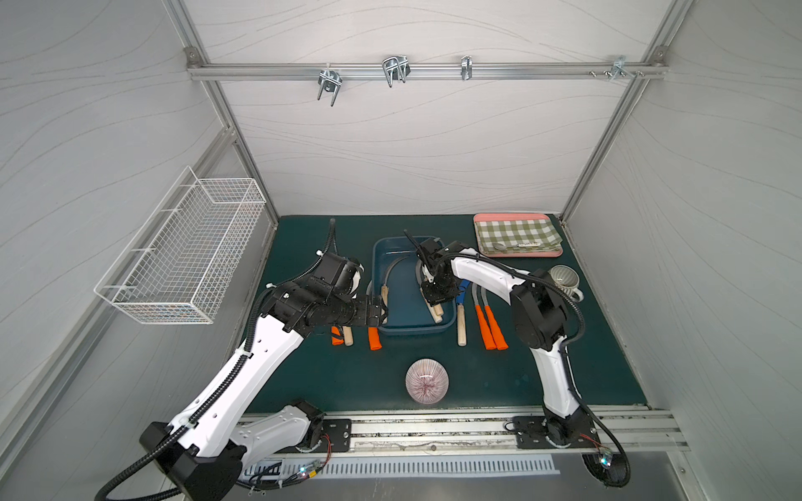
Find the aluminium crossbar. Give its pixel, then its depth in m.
(402, 70), 0.749 m
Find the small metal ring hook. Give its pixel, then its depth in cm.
(466, 72), 79.2 cm
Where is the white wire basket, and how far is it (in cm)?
(181, 263), 69.7 cm
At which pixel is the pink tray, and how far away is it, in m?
(478, 217), 1.215 m
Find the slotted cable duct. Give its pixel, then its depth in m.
(290, 469), 0.709 m
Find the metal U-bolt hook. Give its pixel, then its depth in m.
(396, 67), 0.781 m
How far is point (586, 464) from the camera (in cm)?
71.4
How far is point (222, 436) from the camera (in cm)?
39.2
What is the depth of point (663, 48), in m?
0.784
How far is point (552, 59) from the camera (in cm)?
82.4
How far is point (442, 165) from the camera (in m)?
1.091
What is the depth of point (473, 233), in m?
1.185
